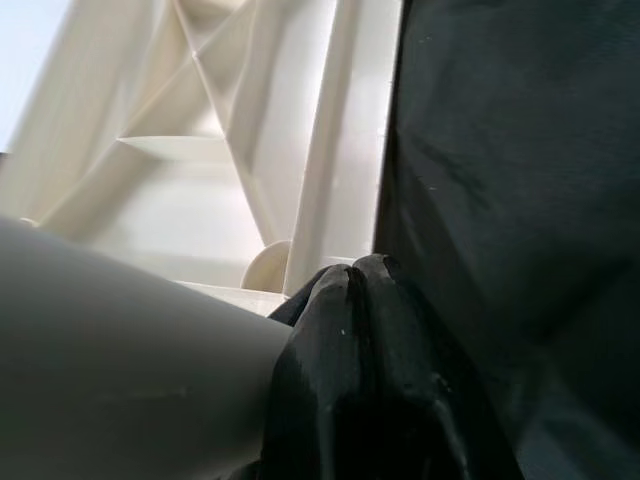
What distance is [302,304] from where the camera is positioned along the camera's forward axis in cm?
8.4

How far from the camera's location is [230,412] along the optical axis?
6.3 cm

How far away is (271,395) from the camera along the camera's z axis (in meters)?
0.063

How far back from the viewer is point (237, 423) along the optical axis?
0.063m

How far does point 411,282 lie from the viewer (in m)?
0.076

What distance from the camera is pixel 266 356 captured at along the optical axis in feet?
0.224

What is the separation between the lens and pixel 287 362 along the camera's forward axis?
64mm

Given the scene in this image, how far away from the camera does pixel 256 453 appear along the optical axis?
0.066m

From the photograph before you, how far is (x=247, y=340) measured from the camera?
2.66 inches
